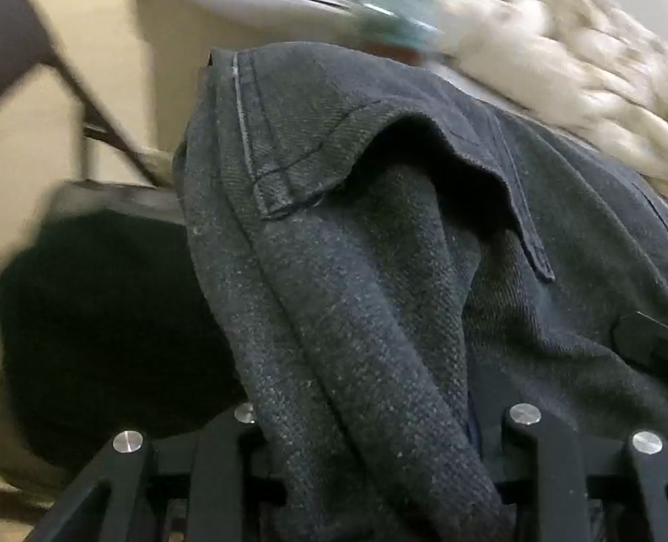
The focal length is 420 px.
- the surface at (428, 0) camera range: 16.4 inches
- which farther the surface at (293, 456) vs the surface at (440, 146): the surface at (440, 146)
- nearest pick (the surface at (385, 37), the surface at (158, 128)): the surface at (385, 37)
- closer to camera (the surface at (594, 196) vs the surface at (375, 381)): the surface at (375, 381)
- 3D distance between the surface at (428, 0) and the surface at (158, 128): 25.5 inches
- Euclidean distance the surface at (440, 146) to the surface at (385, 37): 11.2 inches
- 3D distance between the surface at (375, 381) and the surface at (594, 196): 6.0 inches
